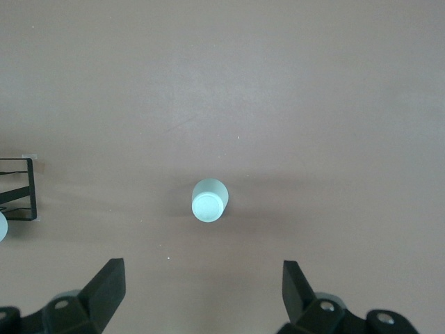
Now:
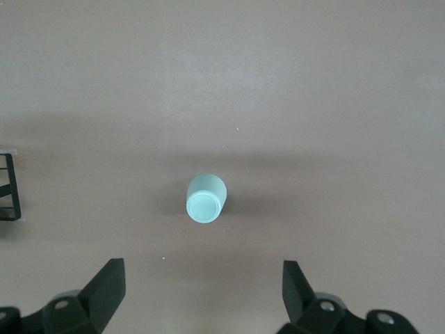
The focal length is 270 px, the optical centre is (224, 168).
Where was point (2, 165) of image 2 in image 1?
[23, 169]
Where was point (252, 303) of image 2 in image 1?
[251, 303]
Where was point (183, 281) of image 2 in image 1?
[186, 281]
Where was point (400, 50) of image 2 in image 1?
[383, 69]
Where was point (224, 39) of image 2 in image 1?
[227, 58]
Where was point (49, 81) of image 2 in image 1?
[70, 94]
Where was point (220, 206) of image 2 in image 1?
[223, 207]
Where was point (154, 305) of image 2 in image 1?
[157, 305]
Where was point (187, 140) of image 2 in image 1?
[193, 148]
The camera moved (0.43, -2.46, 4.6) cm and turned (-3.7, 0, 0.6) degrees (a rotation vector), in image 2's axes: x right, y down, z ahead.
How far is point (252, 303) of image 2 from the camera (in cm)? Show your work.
Match in image 1: (251, 303)
Lens distortion: small
With the camera's turn undone = (251, 303) rotated by (3.7, 0, -0.6) degrees = (251, 282)
Parallax in y = 282 - 303 = -21 px
Pixels from centre = 282 - 168 = 114 px
Depth = (focal length * move down - pixels from centre * move ahead) / parallax = (270 * (-2.46) - 114 * 4.6) / (-21) = (-664.2 - 524.4) / (-21) = -1188.6 / (-21) = 56.6 cm
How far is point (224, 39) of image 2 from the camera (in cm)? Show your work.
Match in image 1: (227, 58)
Lens distortion: small
With the camera's turn undone = (227, 58) rotated by (3.7, 0, -0.6) degrees = (226, 37)
Parallax in x = 226 - 224 = 2 px, too small to triangulate
Depth by eye: about 45.9 cm
